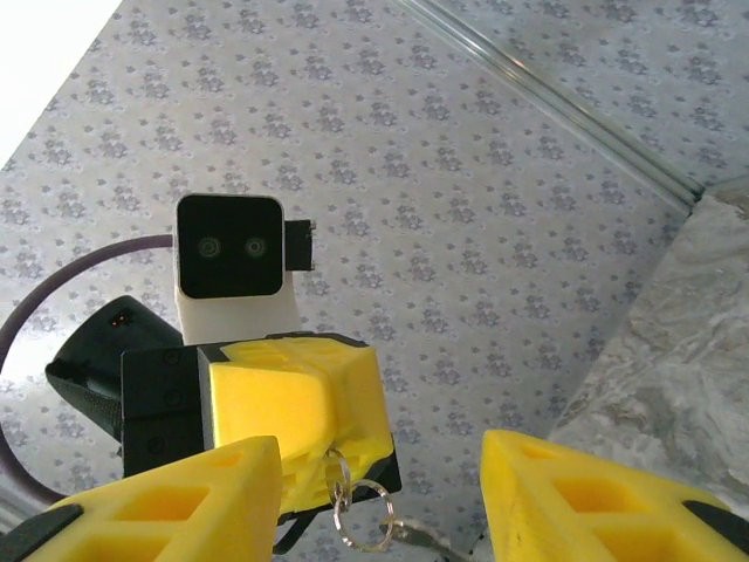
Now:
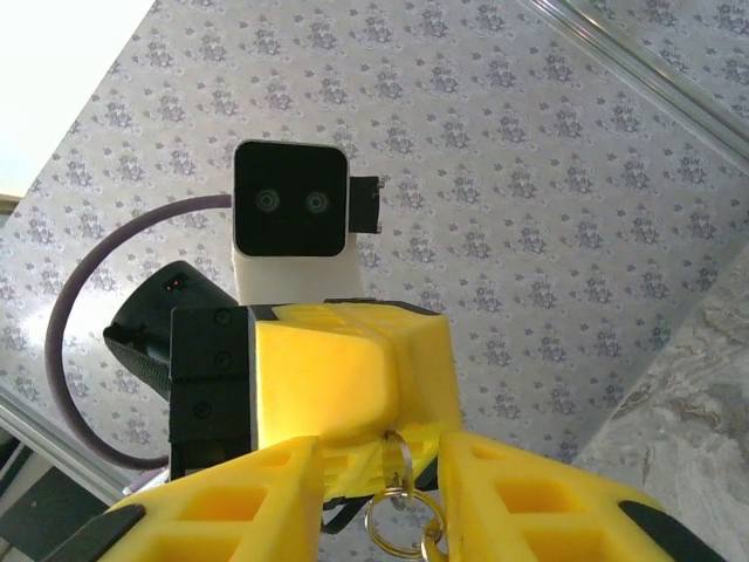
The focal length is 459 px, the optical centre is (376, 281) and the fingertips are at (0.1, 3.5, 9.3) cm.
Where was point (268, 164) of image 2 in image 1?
[209, 214]
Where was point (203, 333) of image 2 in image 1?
[153, 373]
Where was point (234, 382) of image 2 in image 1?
[185, 417]
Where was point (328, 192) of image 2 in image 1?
[265, 237]
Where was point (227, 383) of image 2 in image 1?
[179, 419]
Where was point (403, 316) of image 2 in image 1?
[337, 350]
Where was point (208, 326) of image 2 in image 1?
[158, 366]
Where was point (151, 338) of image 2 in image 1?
[96, 373]
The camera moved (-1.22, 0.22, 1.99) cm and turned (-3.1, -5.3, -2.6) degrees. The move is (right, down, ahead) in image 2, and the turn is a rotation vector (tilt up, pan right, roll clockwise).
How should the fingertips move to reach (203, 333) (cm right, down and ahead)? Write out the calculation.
In image 1: (153, 373)
Lens distortion: small
Corrected for the turn = (153, 373) rotated by (3.1, 5.3, 2.6) degrees = (202, 336)
Disparity in y = 336 − 333 = 3 px, too small to triangulate
Estimated depth ≈ 15.4 cm
Right of the camera = (x − centre x) × depth ÷ focal length = (203 − 376) × 15.4 ÷ 459 = -5.8 cm
Down from the camera = (y − centre y) × depth ÷ focal length = (333 − 281) × 15.4 ÷ 459 = 1.7 cm
From the fingertips = (right, down, depth) − fingertips = (-5.8, 1.7, 15.4) − (0.1, 3.5, 9.3) = (-5.9, -1.8, 6.1) cm
Between the fingers? no
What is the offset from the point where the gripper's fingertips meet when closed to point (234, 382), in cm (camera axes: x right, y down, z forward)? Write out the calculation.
In image 1: (185, 417)
Lens distortion: small
Corrected for the turn = (185, 417) rotated by (3.1, 5.3, 2.6) degrees = (230, 379)
Disparity in x = 230 − 234 = -4 px, too small to triangulate
Estimated depth ≈ 15.5 cm
Right of the camera = (x − centre x) × depth ÷ focal length = (234 − 376) × 15.5 ÷ 459 = -4.8 cm
Down from the camera = (y − centre y) × depth ÷ focal length = (382 − 281) × 15.5 ÷ 459 = 3.4 cm
From the fingertips = (right, down, depth) − fingertips = (-4.8, 3.4, 15.5) − (0.1, 3.5, 9.3) = (-4.9, -0.1, 6.2) cm
Between the fingers? no
